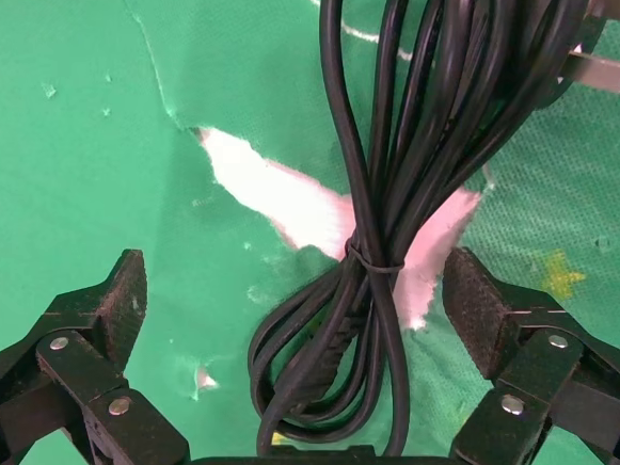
how far away is the surface at [531, 158] from the camera in this shot
(Unit: metres) Leave out the unit.
0.149

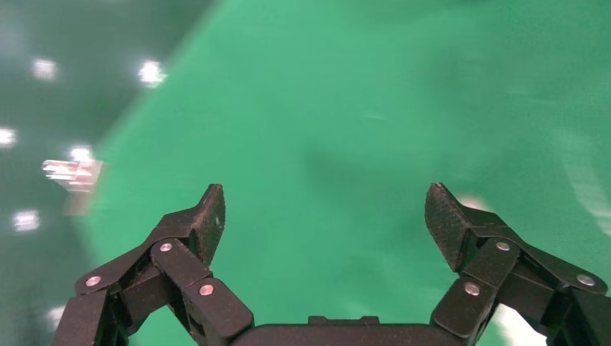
how far away is the surface at [417, 253] from the camera in this shot
(Unit: metres) Leave out the unit.
0.221

